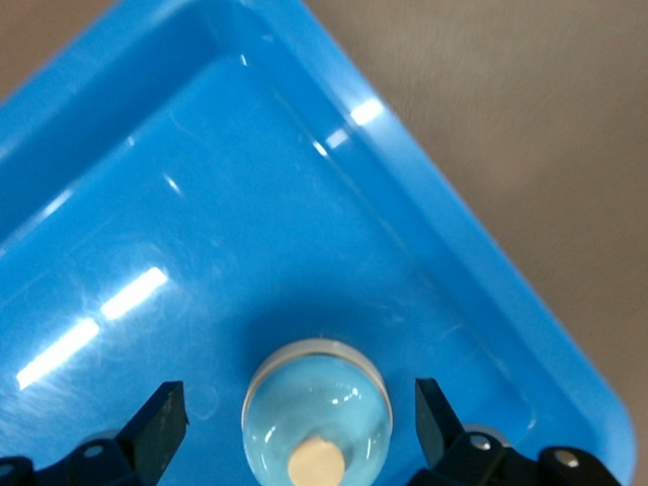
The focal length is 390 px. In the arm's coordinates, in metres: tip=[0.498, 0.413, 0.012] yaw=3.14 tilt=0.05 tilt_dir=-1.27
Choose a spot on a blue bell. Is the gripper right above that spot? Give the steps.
Blue bell: at (317, 424)
Where the gripper would land: (300, 387)
Error right in the image ≈ 0.008 m
Error up in the image ≈ -0.002 m
Image right, in the arm's axes = (cos(yaw), sin(yaw)) = (cos(3.14), sin(3.14)) = (-1.000, 0.002)
Image up, in the arm's axes = (-sin(yaw), cos(yaw)) = (-0.002, -1.000)
Move = error right · image right + error up · image up = 0.008 · (-1.000, 0.002) + (-0.002) · (-0.002, -1.000) = (-0.008, 0.002) m
Target = tip + move = (0.498, 0.413) + (-0.008, 0.002) = (0.490, 0.415) m
Length of the move = √((-0.008)² + 0.002²) = 0.008 m
Lined up (within 0.02 m)? 0.008 < 0.02, so yes
